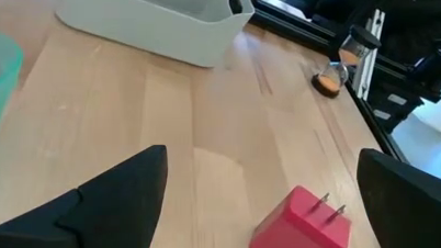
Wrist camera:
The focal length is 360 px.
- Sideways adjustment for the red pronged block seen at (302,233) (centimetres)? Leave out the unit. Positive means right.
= +3.8
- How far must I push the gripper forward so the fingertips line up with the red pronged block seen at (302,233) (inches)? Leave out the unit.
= 3.6
